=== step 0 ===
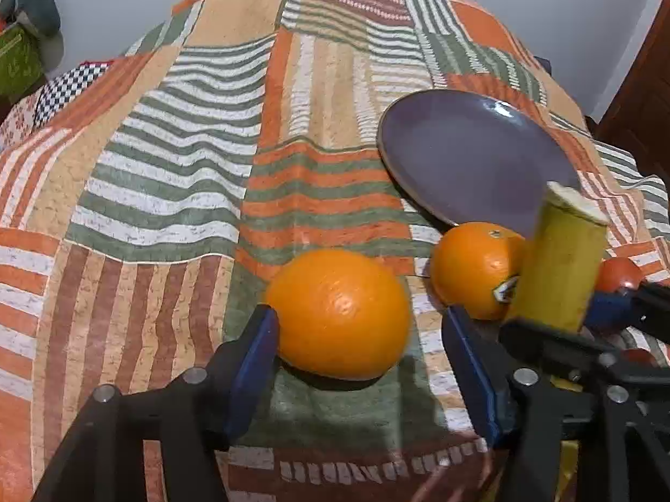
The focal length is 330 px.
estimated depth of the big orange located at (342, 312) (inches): 4.8
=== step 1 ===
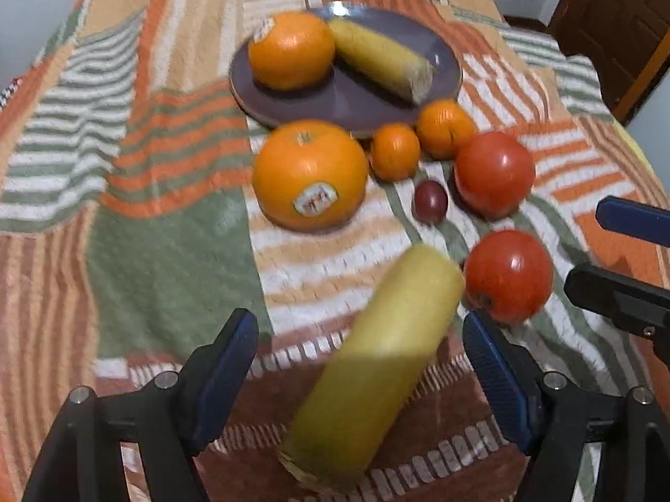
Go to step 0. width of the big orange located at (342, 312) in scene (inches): 2.5
